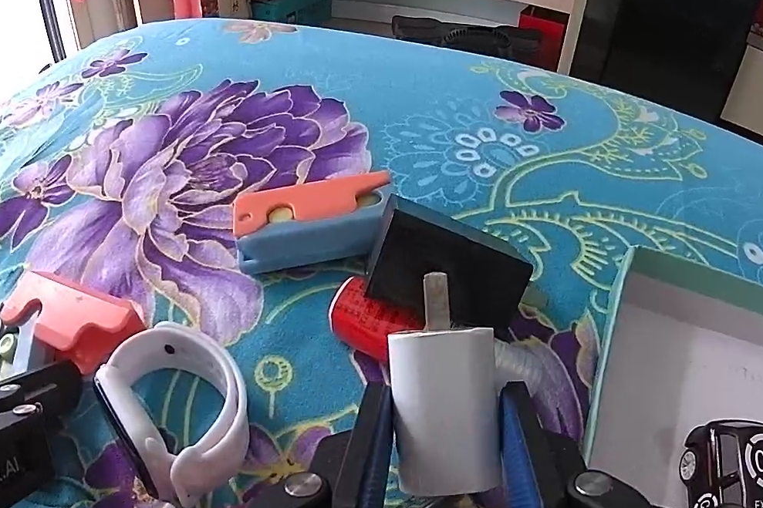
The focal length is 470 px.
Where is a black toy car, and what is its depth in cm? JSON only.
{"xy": [741, 470], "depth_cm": 11.2}
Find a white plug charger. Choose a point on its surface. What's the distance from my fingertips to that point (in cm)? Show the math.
Where the fingertips would meet: pixel (444, 405), depth ~ 12.9 cm
White plug charger: pixel (443, 408), depth ~ 11.2 cm
Ahead = object depth - fingertip depth = 11.2 - 12.9 = -1.7 cm
Right of the fingertips ~ 0.0 cm
Down from the fingertips ~ -0.4 cm
Distance = sqrt(ahead**2 + right**2 + down**2) = sqrt((-1.7)**2 + 0.0**2 + (-0.4)**2) = 1.7 cm
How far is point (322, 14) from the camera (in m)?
1.492
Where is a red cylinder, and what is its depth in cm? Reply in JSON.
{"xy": [366, 320], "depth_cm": 15.8}
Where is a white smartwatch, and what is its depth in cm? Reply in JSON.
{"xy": [173, 416], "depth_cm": 13.8}
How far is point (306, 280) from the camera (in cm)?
18.6
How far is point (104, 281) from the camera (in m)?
0.173
